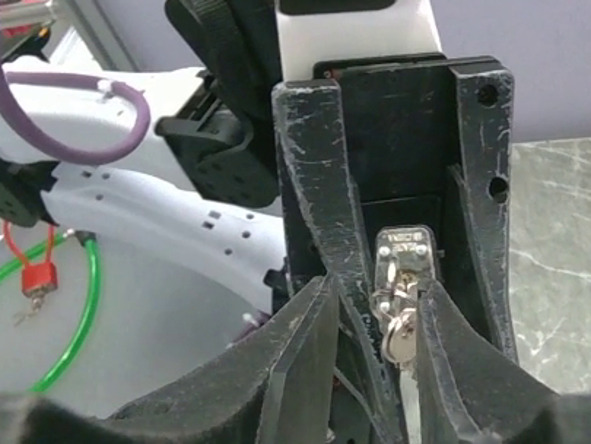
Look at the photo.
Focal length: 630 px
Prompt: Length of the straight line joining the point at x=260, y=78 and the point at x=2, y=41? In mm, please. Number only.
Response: 1146

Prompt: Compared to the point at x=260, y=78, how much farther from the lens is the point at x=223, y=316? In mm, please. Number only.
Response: 354

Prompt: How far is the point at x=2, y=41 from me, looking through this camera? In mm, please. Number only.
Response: 1281

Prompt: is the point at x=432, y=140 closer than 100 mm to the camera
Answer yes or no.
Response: No

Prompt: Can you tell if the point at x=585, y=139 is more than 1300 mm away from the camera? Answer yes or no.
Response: No

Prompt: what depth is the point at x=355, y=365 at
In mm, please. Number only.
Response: 213

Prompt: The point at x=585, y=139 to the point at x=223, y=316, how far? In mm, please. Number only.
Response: 433

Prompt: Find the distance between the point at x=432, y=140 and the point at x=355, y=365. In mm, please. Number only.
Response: 85

